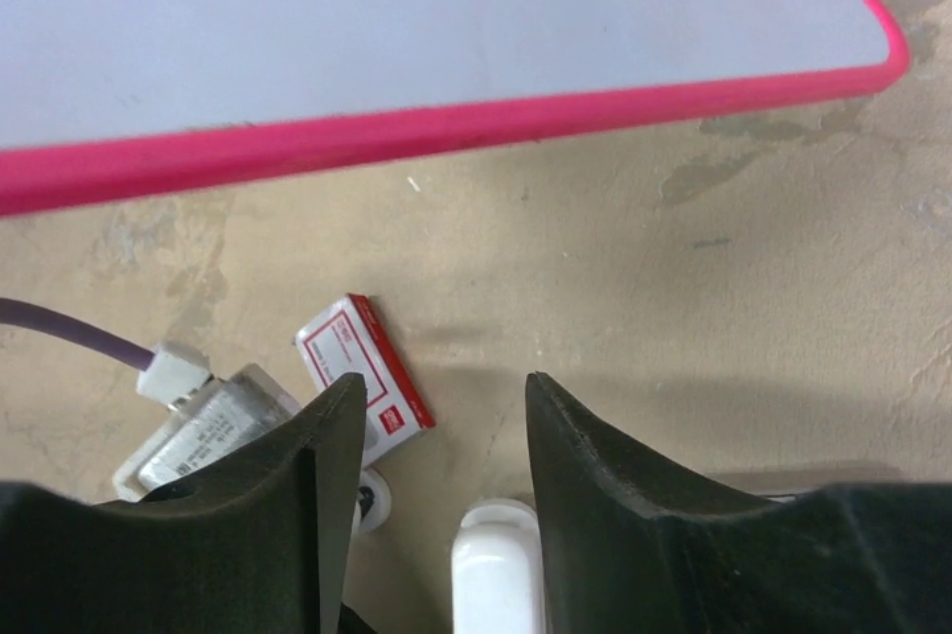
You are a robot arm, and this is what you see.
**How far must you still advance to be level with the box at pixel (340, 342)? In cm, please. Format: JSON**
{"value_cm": 6.9}

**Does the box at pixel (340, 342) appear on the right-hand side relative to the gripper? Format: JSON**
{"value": false}

